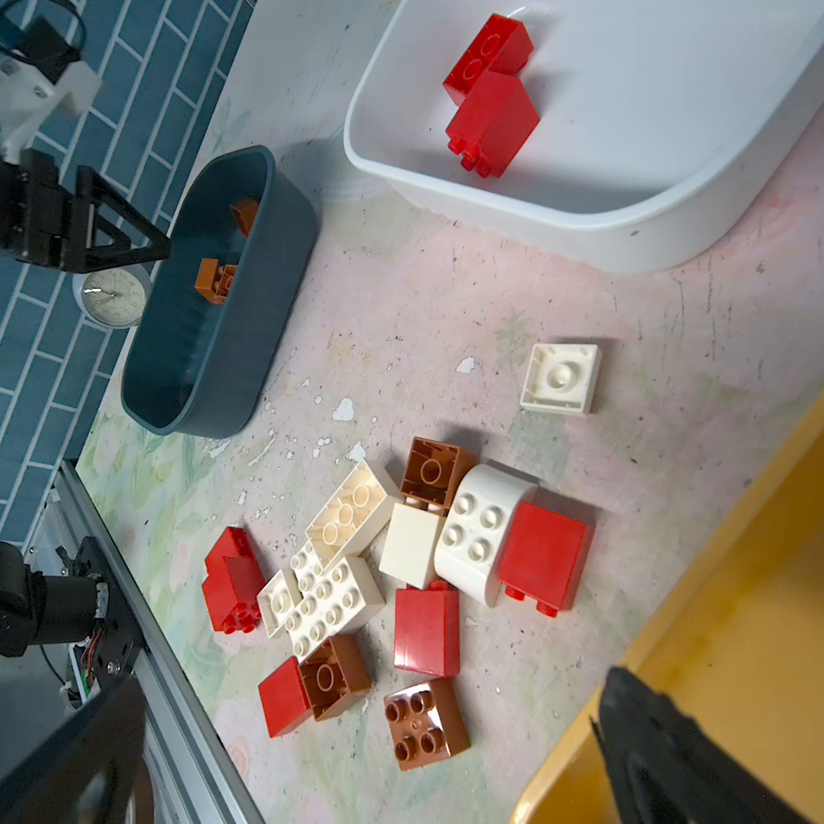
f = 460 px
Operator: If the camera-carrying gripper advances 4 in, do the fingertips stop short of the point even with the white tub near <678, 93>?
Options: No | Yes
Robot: Yes
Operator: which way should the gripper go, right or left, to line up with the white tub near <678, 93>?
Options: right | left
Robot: right
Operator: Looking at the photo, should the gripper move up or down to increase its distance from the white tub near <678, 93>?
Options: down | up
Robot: down
